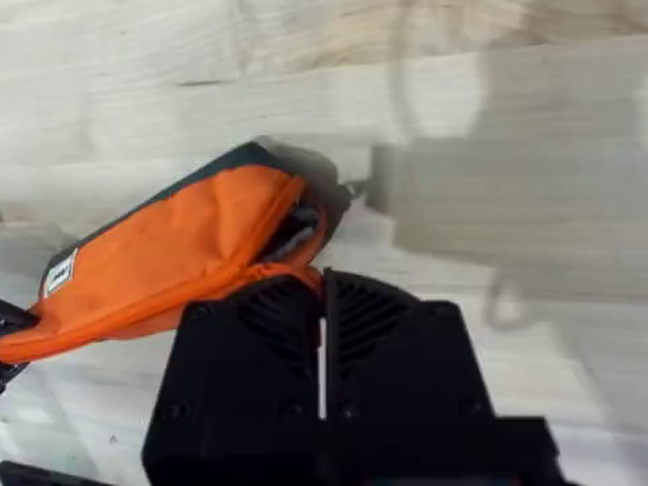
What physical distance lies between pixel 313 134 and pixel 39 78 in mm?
199

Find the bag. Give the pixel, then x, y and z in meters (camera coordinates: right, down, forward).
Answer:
[172,257], at (-0.077, 0.007, 0.249)

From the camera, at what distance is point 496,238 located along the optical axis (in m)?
0.278

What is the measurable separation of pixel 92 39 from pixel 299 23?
0.139 m

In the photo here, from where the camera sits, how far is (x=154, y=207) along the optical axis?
288mm

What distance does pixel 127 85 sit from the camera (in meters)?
0.313

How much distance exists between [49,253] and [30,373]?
6.04 inches

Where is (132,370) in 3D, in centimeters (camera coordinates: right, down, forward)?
(-16.5, 11.0, 42.6)

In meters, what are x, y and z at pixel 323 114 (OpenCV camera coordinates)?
(0.000, -0.074, 0.281)

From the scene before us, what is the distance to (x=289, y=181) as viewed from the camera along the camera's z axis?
0.254 metres

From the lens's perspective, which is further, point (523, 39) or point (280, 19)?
point (280, 19)

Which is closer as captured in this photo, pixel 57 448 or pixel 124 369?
pixel 124 369

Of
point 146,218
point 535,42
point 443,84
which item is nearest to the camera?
point 535,42

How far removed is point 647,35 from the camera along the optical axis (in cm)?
22.0

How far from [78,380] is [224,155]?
0.287 metres

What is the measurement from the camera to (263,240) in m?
0.238

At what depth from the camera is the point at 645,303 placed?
266 millimetres

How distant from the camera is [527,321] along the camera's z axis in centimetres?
29.3
